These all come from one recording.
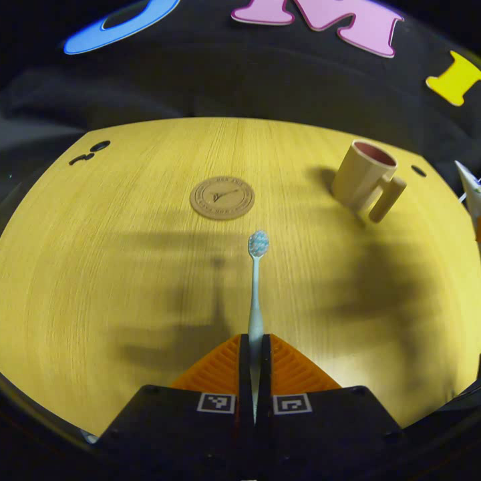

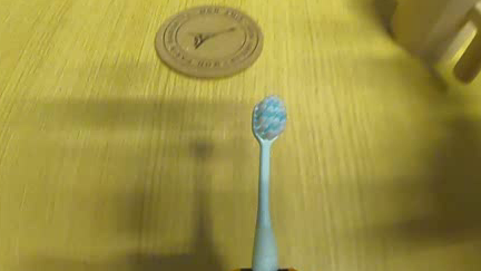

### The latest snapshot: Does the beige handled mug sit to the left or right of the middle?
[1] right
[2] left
1

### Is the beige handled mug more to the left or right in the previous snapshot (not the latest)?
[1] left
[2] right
2

